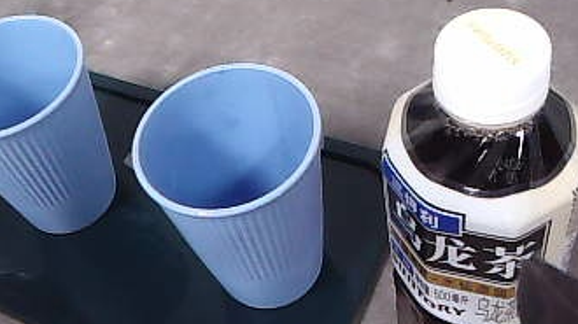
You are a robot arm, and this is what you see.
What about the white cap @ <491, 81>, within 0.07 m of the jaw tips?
Nope.
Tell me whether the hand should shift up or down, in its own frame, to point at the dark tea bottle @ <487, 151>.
Down.
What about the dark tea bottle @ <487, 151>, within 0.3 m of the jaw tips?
Yep.
